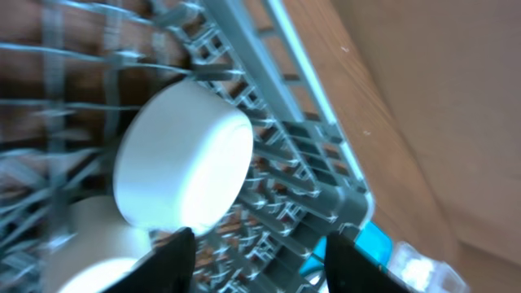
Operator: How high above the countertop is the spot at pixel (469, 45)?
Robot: about 6.0 inches
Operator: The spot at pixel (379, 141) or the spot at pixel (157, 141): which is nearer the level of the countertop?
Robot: the spot at pixel (379, 141)
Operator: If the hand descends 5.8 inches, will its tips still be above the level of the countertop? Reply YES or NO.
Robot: YES
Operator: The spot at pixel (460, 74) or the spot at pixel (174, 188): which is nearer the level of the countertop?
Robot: the spot at pixel (174, 188)
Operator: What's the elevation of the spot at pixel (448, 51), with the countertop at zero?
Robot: about 5.0 inches
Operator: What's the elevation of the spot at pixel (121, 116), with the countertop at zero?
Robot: about 0.0 inches
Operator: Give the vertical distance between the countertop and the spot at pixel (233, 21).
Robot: about 1.3 inches
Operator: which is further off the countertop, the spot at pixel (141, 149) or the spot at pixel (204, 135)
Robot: the spot at pixel (204, 135)
